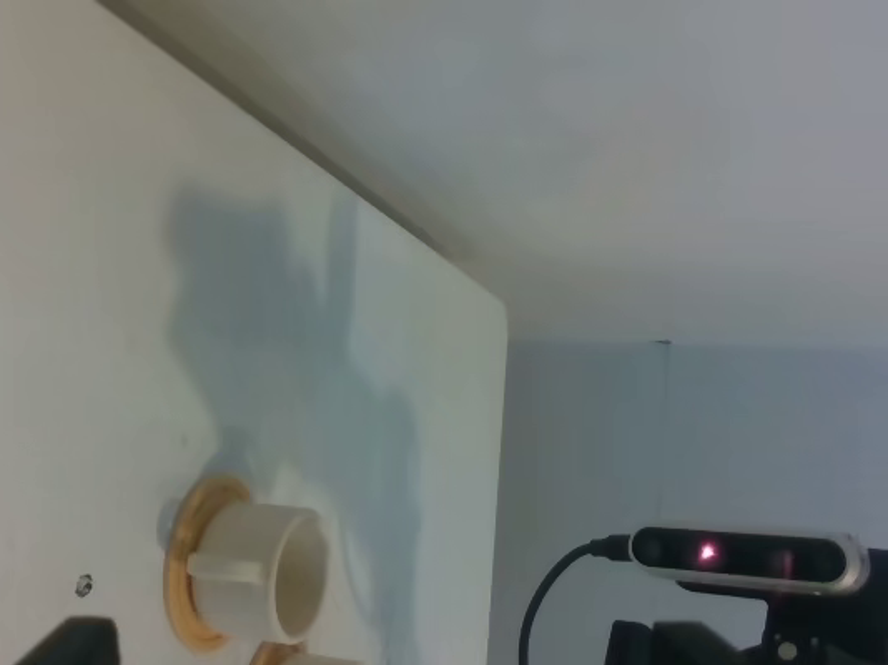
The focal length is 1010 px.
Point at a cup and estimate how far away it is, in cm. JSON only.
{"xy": [258, 564], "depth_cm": 38.0}
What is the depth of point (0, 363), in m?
0.280
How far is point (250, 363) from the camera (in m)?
0.422
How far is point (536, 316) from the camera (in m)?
0.906
